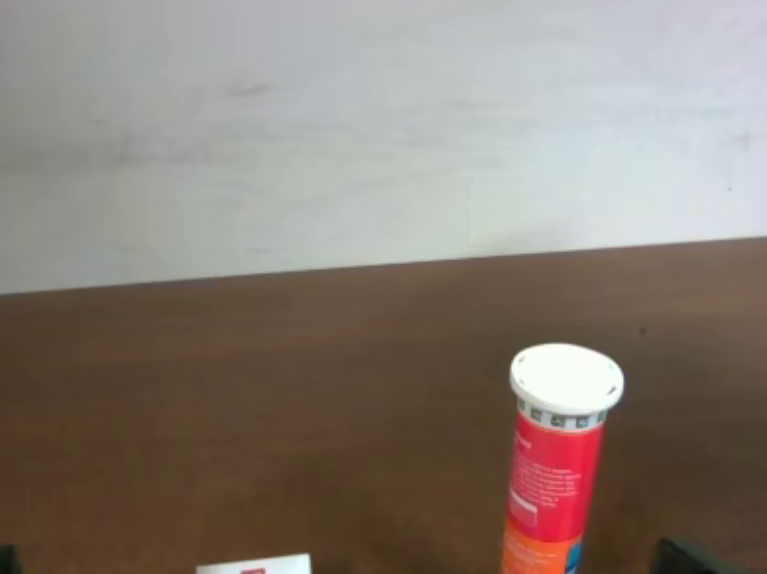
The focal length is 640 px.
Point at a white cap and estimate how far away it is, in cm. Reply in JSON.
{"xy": [565, 378], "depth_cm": 20.0}
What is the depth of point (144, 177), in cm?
57.4
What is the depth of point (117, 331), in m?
0.540
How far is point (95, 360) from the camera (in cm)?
49.9
